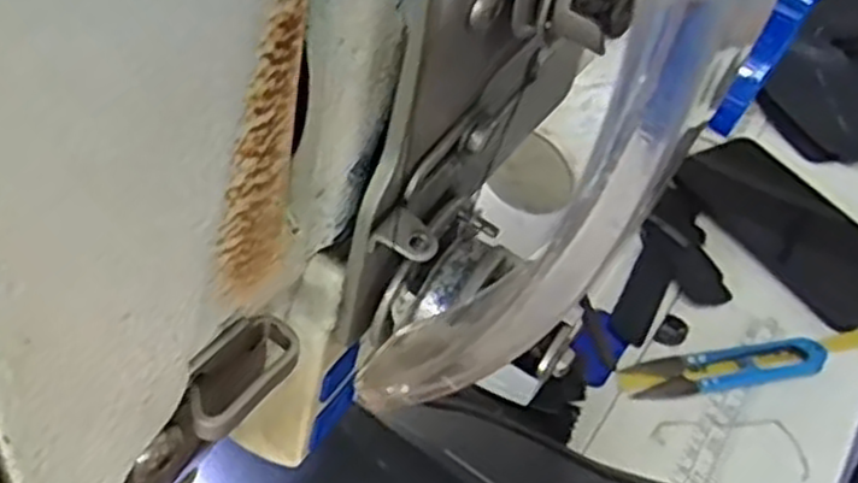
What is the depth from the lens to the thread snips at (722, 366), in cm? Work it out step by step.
Edges: (618, 386), (828, 354)
Physical size across the view ~ 12.0 cm
Apparent size = sqrt((828 - 618)**2 + (386 - 354)**2) = 212 px
Focal length ~ 900 px
Depth = focal length * physical size / apparent size = 900 * 12.0 / 212 = 50.9 cm
